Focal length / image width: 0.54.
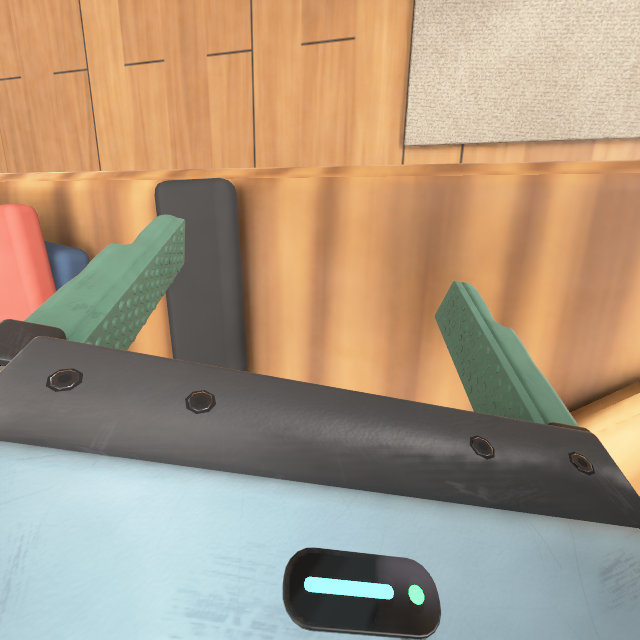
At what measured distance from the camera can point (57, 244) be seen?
243mm

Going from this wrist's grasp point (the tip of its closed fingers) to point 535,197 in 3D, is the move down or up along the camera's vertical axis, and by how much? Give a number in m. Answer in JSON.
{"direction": "up", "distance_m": 0.037}

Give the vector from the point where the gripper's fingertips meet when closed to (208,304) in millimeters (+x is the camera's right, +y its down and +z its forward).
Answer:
(-66, 11, 60)

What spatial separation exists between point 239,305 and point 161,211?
69 mm

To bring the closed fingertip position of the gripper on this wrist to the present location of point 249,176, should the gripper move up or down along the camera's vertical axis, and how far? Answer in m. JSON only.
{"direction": "up", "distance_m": 0.062}

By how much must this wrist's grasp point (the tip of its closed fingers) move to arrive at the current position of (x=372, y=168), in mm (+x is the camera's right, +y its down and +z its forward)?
(28, -60, 40)

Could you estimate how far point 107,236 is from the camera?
24.2 centimetres

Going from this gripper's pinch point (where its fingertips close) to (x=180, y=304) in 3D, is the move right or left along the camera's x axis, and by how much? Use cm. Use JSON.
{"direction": "left", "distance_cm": 8.4}

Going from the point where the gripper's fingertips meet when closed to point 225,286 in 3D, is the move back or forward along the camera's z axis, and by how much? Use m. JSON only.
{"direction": "forward", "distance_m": 0.055}

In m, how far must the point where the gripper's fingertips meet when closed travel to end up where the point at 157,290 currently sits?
0.063

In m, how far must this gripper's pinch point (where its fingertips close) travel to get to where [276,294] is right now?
0.071

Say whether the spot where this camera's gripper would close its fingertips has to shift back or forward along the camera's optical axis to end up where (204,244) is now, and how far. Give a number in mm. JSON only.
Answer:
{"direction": "forward", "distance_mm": 51}

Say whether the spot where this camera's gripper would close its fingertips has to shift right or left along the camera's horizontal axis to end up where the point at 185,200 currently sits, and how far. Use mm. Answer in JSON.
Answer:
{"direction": "left", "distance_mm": 75}

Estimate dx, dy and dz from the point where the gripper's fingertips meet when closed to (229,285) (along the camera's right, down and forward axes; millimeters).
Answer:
(-52, 0, 56)

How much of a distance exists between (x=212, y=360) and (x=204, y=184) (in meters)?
0.101

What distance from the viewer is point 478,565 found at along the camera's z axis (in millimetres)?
48

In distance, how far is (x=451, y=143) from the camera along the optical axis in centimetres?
81.5

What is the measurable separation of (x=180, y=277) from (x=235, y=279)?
1.32 inches

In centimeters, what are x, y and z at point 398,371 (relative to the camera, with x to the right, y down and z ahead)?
(4.5, 3.0, 20.7)

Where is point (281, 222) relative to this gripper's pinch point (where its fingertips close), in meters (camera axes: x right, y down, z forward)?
(-0.022, -0.035, 0.054)
